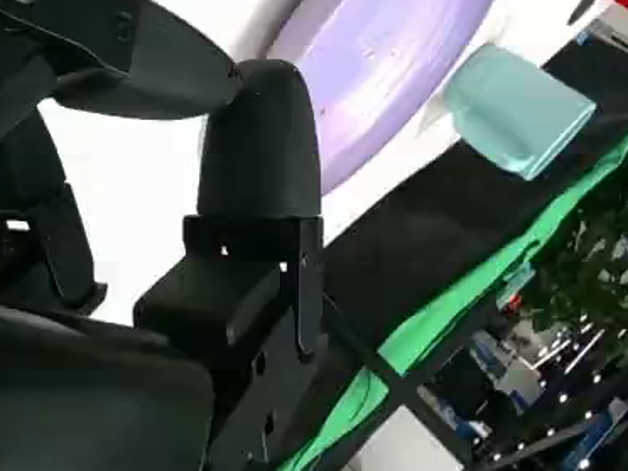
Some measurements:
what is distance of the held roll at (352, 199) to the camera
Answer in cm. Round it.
I'd need a view that shows the held roll, and this one doesn't.

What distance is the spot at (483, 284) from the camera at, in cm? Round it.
I'd say 114 centimeters.

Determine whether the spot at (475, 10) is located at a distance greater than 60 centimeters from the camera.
no

